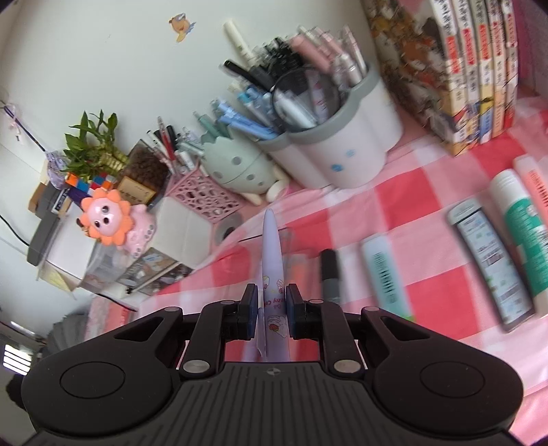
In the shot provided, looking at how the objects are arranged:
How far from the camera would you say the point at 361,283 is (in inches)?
8.21

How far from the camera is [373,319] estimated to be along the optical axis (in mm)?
80

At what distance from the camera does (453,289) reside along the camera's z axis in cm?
15.4

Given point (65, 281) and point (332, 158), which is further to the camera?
point (65, 281)

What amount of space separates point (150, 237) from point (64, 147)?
25.0 cm

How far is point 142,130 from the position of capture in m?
0.33

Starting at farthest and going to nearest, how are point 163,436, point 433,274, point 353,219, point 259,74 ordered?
point 353,219 > point 259,74 > point 433,274 > point 163,436

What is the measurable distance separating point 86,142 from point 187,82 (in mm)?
178

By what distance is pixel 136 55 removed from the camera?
23.8cm

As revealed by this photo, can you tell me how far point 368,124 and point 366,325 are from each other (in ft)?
0.63

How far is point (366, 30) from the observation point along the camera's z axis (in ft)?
0.75

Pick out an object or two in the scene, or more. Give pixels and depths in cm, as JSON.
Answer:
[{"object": "lilac printed pen", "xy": [271, 254], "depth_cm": 15.9}]

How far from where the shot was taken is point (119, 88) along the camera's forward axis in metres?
0.27

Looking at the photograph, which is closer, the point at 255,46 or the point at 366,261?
the point at 366,261

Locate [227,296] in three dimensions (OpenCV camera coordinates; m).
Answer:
(-0.057, 0.080, 0.308)

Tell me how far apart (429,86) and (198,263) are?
356 millimetres

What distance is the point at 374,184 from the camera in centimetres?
24.5

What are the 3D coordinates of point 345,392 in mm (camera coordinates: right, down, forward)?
(16, 35, 47)
